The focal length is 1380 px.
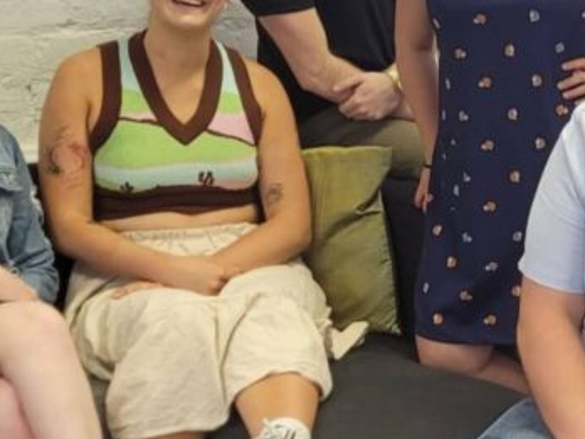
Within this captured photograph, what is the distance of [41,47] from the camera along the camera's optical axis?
2.92 metres

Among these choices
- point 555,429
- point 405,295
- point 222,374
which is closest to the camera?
point 555,429

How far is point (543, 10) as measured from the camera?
214 centimetres

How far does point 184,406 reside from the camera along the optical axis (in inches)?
80.2

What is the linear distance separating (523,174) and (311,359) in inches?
17.3

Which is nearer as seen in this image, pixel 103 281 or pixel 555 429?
pixel 555 429

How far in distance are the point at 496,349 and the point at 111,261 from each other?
656mm

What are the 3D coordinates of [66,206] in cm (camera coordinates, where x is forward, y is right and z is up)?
(236, -39, 2)

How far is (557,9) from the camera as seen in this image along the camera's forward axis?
7.03 ft

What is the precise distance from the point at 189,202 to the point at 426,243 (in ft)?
1.36

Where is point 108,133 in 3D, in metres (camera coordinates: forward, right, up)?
(2.41, -0.32, 0.15)

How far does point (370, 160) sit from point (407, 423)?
0.65 metres

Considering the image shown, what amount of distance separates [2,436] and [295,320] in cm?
52

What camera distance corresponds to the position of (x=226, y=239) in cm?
242

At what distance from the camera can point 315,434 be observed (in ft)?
6.71

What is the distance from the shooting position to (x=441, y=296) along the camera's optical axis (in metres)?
2.32

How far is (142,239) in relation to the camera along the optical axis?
238 cm

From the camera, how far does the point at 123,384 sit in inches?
81.4

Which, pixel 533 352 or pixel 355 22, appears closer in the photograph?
pixel 533 352

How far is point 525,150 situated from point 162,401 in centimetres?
69

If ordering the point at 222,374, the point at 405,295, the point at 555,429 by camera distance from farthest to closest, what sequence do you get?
the point at 405,295 > the point at 222,374 > the point at 555,429

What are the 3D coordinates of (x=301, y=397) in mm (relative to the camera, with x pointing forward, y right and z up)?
(2072, 12, -264)

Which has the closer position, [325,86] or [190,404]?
[190,404]
